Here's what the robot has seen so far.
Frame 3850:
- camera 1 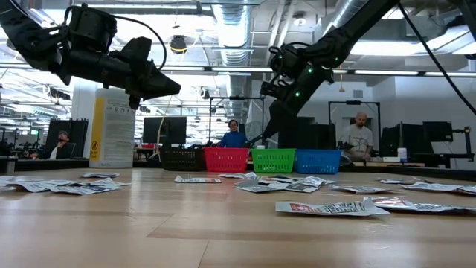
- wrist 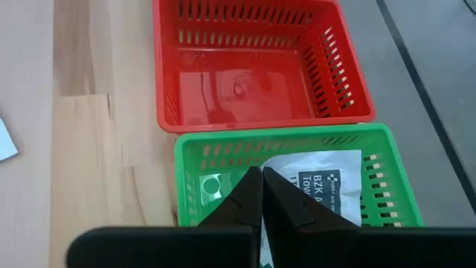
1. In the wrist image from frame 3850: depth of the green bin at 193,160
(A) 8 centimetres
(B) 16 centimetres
(B)
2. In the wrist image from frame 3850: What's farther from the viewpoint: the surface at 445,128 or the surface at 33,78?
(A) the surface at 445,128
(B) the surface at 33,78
(A)
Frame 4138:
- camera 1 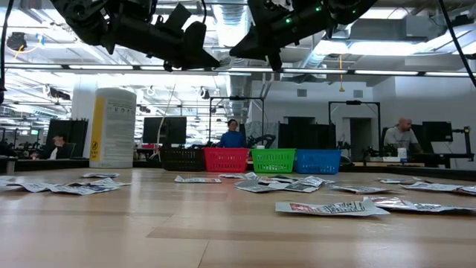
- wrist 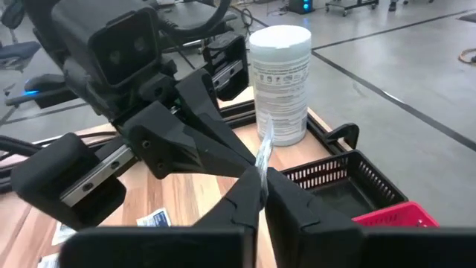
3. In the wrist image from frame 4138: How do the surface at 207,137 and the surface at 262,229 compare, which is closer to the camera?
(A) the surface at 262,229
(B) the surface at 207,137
(B)
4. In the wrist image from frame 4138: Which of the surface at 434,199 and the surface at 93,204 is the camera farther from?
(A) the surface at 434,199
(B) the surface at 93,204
(A)
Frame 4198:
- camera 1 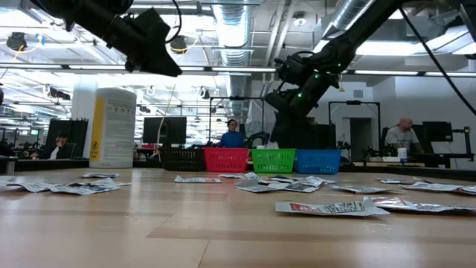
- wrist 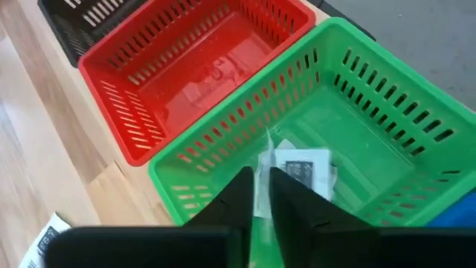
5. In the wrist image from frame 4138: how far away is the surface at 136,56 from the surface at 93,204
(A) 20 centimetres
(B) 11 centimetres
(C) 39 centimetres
(B)
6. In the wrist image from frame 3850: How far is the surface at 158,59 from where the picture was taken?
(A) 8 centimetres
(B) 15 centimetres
(B)
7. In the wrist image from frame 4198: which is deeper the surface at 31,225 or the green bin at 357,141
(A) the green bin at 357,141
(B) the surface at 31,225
(B)
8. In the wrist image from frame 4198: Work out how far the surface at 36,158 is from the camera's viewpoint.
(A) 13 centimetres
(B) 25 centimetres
(B)
